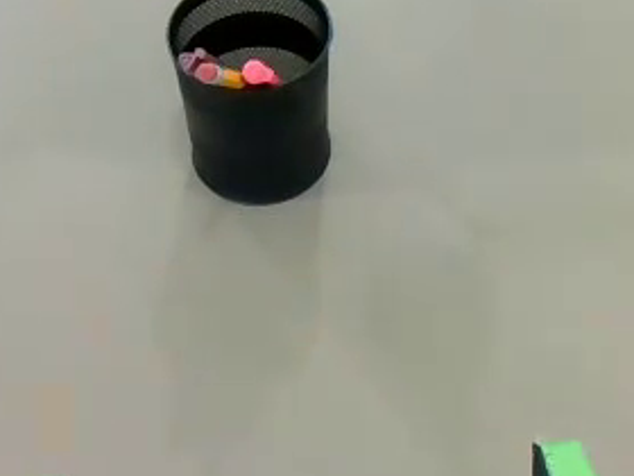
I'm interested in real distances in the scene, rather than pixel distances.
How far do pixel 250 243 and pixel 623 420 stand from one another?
0.727 feet

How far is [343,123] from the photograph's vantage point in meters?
0.491

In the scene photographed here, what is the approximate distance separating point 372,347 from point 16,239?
213 mm

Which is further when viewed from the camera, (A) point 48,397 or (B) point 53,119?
(B) point 53,119

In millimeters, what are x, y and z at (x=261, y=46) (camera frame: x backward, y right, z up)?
(-448, -30, 106)

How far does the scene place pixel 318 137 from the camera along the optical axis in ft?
1.436

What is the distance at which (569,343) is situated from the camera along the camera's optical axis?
41.9cm

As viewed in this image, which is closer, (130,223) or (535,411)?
(535,411)

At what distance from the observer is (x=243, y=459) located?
0.391 m

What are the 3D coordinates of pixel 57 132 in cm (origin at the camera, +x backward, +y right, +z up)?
(-49.1, -16.1, 6.6)

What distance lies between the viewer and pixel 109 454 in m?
0.392

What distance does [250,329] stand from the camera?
0.426m

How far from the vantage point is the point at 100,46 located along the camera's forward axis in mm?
526

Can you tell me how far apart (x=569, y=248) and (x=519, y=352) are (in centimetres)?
7.2

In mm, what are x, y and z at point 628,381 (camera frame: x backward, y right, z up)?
(-407, 164, -75)

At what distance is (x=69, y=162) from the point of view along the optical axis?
0.480 meters

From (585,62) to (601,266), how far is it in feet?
0.501

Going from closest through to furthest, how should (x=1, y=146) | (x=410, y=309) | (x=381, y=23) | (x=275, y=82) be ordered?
(x=275, y=82) → (x=410, y=309) → (x=1, y=146) → (x=381, y=23)

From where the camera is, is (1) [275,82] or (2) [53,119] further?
(2) [53,119]

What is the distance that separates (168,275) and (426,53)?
220 mm

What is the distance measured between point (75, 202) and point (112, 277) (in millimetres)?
57

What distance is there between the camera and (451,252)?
44.7 cm

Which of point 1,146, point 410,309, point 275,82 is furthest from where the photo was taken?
point 1,146
